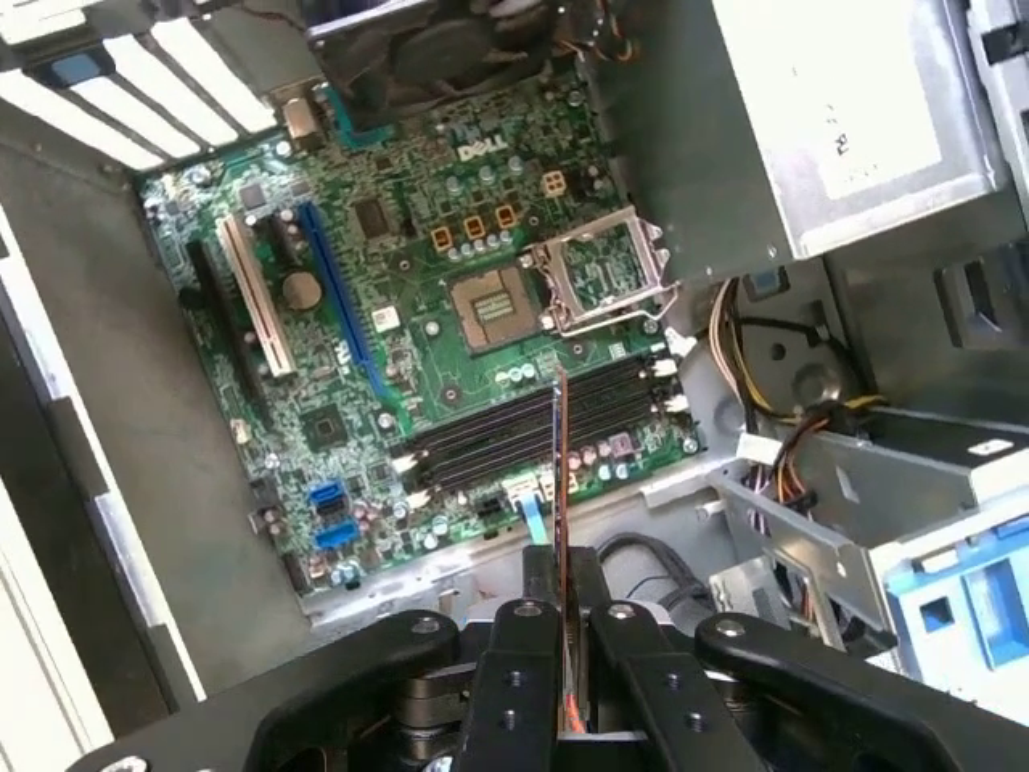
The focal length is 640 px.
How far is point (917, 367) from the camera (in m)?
0.317
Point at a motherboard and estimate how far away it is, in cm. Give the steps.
Position in the image: (391, 296)
Edge pixels: (214, 390), (657, 235)
Apparent size = √((657 - 214)² + (390 - 235)²) = 469 px
Real size ≈ 25.2 cm
Depth = focal length · real size / apparent size = 640 · 25.2 / 469 = 34.4 cm
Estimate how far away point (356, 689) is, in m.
0.093
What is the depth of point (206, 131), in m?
0.313
